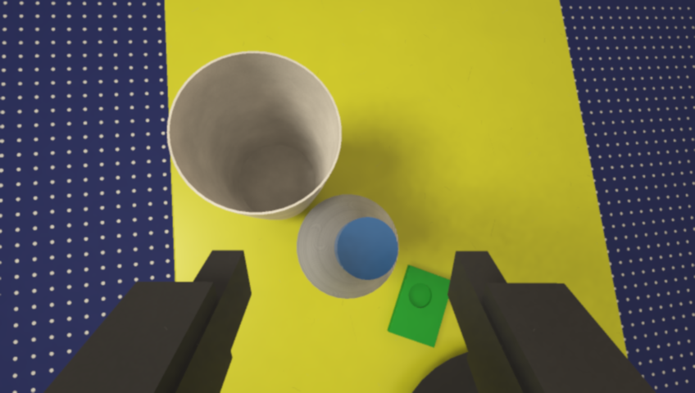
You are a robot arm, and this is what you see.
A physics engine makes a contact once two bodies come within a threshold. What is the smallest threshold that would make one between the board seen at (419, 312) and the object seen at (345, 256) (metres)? 0.058m
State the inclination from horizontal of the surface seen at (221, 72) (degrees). 89 degrees
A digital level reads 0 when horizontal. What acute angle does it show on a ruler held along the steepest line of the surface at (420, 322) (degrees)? 0 degrees
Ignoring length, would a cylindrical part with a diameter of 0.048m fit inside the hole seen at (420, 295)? no
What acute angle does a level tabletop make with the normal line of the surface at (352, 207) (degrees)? 28 degrees
